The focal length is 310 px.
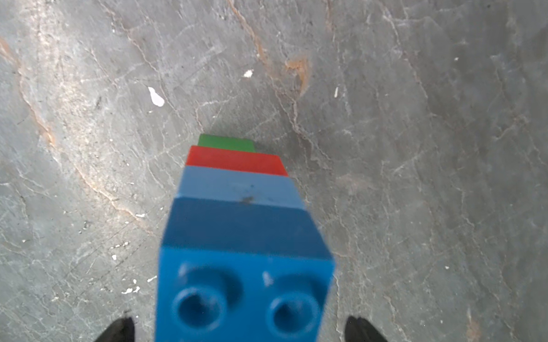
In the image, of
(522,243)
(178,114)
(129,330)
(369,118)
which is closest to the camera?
(129,330)

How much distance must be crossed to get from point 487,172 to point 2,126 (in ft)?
0.987

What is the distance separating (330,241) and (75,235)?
6.62 inches

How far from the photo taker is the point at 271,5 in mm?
164

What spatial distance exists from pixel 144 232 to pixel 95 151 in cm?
5.7

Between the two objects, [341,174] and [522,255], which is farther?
[522,255]

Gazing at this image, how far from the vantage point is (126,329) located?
0.085m

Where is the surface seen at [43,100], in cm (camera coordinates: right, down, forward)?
(-12.9, -3.7, 15.9)

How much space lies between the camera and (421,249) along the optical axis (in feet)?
0.766

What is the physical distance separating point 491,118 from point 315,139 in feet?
0.366

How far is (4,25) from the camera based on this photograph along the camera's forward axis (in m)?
0.144

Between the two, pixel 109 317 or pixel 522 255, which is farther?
pixel 522 255

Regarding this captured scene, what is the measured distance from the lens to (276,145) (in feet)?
0.626

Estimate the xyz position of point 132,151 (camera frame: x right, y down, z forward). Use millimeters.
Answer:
(-85, -11, 177)

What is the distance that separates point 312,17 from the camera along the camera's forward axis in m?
0.170

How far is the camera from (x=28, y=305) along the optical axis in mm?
199

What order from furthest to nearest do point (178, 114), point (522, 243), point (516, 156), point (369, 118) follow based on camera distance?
point (522, 243) → point (516, 156) → point (369, 118) → point (178, 114)

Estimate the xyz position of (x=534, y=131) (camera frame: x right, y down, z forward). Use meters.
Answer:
(0.164, -0.024, 0.216)

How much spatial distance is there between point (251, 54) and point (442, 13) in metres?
0.108

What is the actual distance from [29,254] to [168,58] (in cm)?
15.0

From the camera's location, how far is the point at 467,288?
25.2 cm

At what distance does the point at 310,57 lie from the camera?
177 mm

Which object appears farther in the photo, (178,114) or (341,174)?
(341,174)
